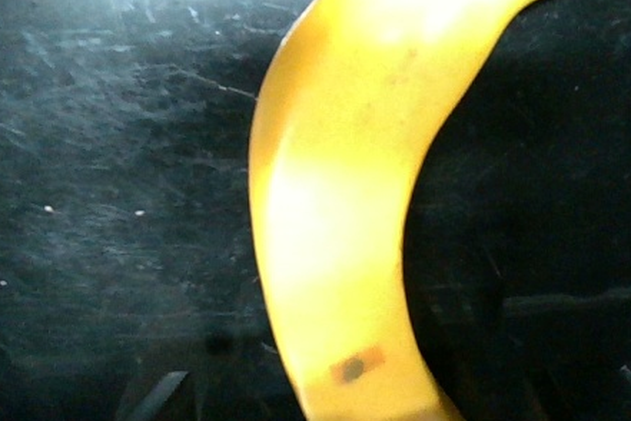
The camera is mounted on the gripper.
What's the range from the camera to the banana (mm)? Depth: 108 mm.
How far left or right should I steer the arm to line up with the banana (mm)? Maybe 9 mm to the right.
